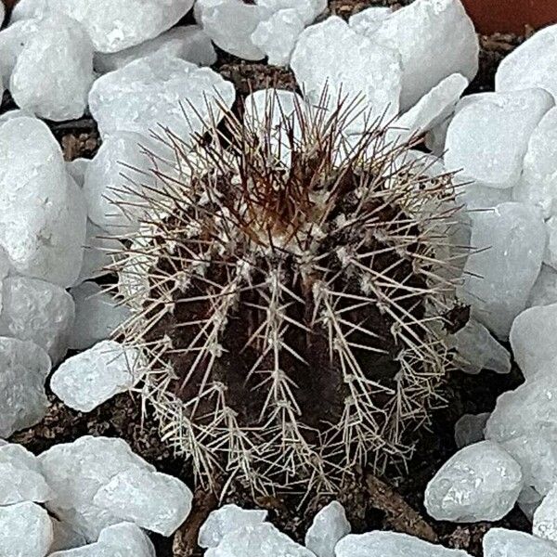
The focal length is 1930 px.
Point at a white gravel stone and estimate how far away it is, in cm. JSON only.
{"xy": [158, 97], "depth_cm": 29.2}
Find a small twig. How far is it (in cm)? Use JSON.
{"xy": [398, 511], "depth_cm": 24.7}
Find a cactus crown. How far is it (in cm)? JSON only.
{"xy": [292, 294], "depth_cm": 22.1}
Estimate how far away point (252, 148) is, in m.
0.231
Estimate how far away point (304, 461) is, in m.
0.239
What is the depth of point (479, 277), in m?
0.258
